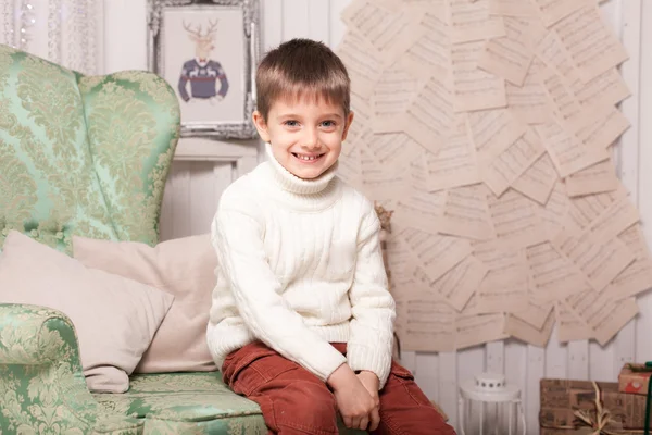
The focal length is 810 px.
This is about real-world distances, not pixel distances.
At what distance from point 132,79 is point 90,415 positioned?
1080mm

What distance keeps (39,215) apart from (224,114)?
0.75 m

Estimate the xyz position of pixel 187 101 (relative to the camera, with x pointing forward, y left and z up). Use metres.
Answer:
(2.59, 0.44, 0.37)

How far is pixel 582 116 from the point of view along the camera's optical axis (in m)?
2.65

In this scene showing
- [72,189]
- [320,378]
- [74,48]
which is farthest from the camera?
[74,48]

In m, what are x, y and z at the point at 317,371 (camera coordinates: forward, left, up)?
(1.53, 0.02, -0.29)

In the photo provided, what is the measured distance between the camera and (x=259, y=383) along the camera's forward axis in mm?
1562

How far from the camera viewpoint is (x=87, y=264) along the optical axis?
1.98 metres

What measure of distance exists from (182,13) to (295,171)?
112cm

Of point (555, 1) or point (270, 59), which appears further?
point (555, 1)

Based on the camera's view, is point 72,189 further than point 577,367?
No

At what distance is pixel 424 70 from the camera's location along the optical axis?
8.62ft

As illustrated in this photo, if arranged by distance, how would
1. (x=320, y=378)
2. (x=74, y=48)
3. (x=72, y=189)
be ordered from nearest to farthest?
(x=320, y=378) < (x=72, y=189) < (x=74, y=48)

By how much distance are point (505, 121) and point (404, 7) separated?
50 cm

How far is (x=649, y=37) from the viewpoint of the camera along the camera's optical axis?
263 centimetres

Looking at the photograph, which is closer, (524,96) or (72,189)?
(72,189)

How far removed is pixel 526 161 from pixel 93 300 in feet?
4.97

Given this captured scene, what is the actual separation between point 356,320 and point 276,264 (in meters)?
0.21

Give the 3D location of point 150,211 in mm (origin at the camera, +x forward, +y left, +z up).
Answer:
(2188, 475, 16)

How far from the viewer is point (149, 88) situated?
2221mm

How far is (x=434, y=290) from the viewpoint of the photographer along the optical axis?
2.68 meters

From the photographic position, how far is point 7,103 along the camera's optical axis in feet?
6.69

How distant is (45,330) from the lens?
142cm
